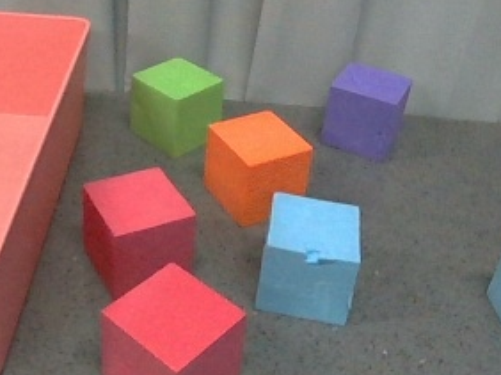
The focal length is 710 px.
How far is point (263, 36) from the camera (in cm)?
68.9
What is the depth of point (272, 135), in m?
0.560
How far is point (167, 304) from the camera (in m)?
0.404
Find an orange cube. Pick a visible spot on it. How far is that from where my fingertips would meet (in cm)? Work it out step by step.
Where the fingertips would meet: pixel (247, 295), depth ≈ 10.2 cm
Orange cube: pixel (256, 157), depth ≈ 53.3 cm
Ahead = object depth - fingertip depth = 53.3 - 10.2 = 43.1 cm
Right of the fingertips ≈ 5.1 cm
Down from the fingertips ≈ -2.6 cm
Total distance = √(ahead² + right² + down²) = √(43.1² + 5.1² + (-2.6)²) = 43.5 cm
